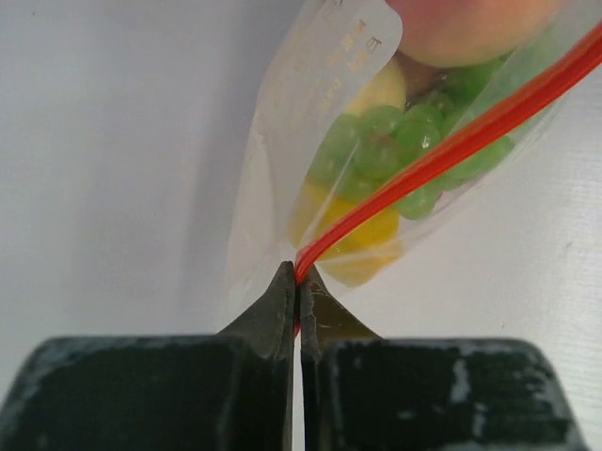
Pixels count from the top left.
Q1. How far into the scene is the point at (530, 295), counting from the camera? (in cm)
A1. 25.7 cm

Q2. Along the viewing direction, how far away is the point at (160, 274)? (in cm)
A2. 33.2 cm

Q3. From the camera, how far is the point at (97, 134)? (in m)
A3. 0.358 m

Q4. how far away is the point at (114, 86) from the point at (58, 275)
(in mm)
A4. 195 mm

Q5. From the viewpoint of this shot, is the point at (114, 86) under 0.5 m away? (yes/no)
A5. yes

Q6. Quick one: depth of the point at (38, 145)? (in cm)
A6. 37.7 cm

